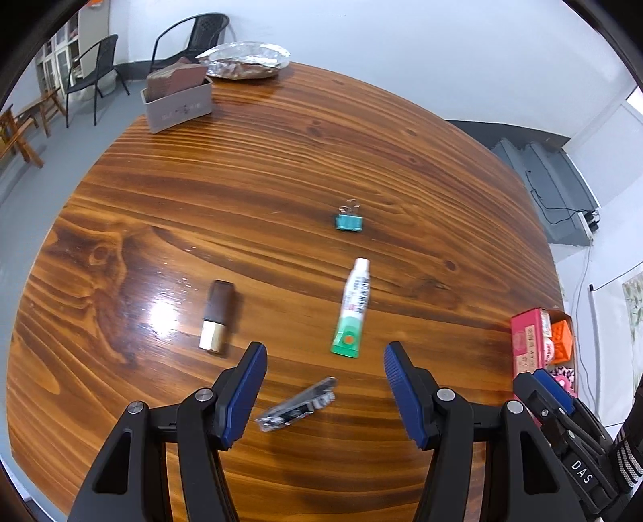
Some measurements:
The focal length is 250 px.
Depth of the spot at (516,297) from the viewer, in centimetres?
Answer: 32.8
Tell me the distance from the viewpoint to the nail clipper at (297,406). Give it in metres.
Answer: 0.180
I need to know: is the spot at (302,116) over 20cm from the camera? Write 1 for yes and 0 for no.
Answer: 1
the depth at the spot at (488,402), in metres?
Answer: 0.240
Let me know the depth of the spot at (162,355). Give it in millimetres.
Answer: 173
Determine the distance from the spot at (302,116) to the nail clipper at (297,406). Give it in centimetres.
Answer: 40.7
